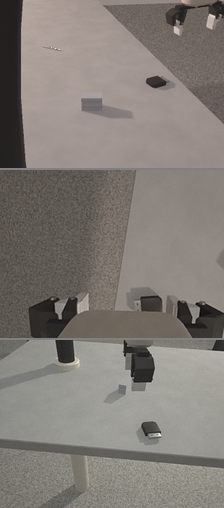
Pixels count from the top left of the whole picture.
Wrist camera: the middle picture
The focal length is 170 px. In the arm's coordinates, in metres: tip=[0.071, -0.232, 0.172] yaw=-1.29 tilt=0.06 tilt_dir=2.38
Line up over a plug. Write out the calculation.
Plug: pixel (149, 304)
Spot straight below the gripper: (132, 271)
Offset right in the image: about 0.031 m
Offset up in the image: about -0.055 m
Image right, in the arm's axes = (cos(yaw), sin(yaw)) = (cos(-1.29), sin(-1.29)) = (0.277, -0.961)
Image up, in the arm's axes = (-sin(yaw), cos(yaw)) = (0.961, 0.277)
Move = offset right * image right + offset up * image up = 0.031 * (0.277, -0.961) + (-0.055) * (0.961, 0.277) = (-0.044, -0.045) m
Target = tip + move = (0.071, -0.232) + (-0.044, -0.045) = (0.027, -0.277) m
Distance to move = sqrt((-0.044)^2 + (-0.045)^2) = 0.063 m
Lined up to begin with (within 0.02 m)? 0.063 >= 0.02, so no
